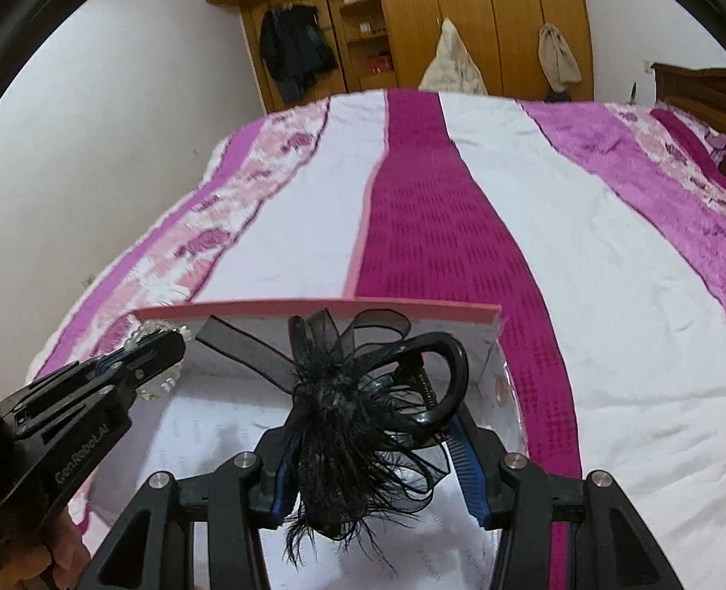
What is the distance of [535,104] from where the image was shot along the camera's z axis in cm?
80.5

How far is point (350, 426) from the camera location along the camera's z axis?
9.1cm

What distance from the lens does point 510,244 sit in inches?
12.39

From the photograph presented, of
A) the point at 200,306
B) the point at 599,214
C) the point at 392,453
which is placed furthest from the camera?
the point at 599,214

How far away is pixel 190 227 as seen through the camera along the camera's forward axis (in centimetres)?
55.5

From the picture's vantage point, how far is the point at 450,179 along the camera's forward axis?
496 millimetres

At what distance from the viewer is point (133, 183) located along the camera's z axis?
53.57 inches

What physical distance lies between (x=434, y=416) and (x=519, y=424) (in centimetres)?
6.6

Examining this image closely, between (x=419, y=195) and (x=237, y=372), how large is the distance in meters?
0.36

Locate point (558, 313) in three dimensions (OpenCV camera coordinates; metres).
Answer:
(0.168, 0.012, 0.226)

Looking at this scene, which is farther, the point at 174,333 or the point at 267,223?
the point at 267,223

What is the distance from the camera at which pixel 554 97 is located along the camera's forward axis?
1.61 meters

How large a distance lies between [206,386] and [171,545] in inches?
8.74

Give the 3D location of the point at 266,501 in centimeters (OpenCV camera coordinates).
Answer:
(-2.4, 5.0, 6.0)

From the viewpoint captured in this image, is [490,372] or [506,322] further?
[506,322]

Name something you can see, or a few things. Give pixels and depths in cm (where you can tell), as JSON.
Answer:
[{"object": "hair clip", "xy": [357, 392]}, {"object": "quilted cloth bedspread", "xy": [578, 278], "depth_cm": 25.3}]

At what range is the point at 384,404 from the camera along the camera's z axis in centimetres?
9.9

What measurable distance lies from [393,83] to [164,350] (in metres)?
2.56
